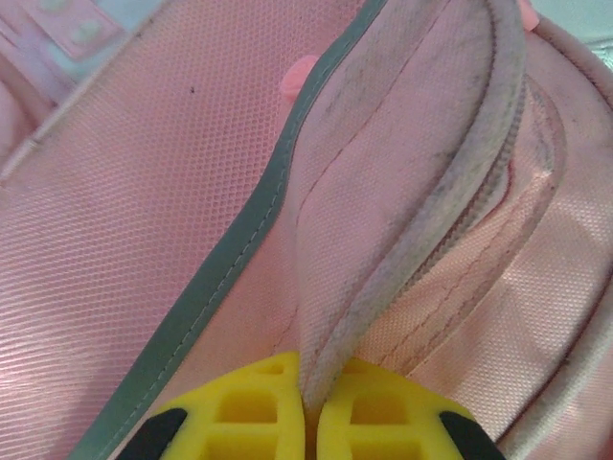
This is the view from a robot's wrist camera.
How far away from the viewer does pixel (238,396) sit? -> 7.0 cm
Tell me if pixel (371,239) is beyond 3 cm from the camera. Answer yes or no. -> Yes
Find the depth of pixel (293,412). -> 6.3 cm
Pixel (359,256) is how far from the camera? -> 7.2 cm
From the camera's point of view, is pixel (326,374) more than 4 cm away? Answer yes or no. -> Yes
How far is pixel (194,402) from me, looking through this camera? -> 6.6 cm
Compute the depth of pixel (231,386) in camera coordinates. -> 7.1 cm
